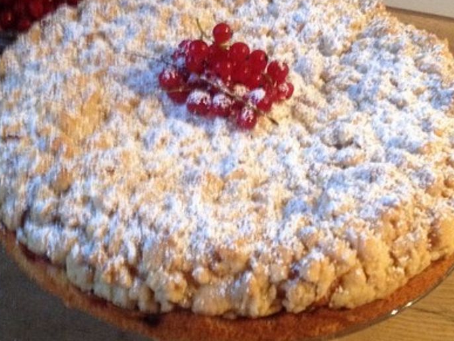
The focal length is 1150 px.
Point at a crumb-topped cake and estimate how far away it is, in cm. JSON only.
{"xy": [222, 178], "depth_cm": 56.1}
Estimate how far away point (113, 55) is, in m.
0.62
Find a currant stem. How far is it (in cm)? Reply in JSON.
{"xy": [210, 84], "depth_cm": 59.3}
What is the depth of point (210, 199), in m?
0.55
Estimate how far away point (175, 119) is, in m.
0.59
